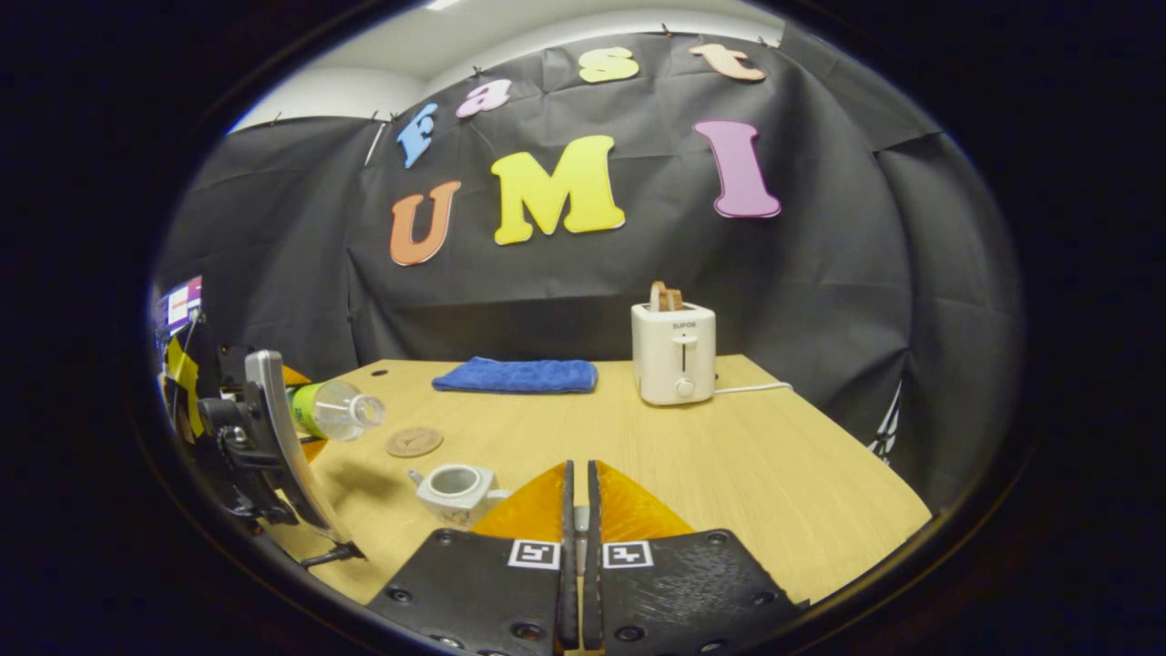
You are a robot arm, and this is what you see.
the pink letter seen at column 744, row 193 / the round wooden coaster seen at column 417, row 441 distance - 805 mm
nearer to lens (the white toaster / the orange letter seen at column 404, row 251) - The white toaster
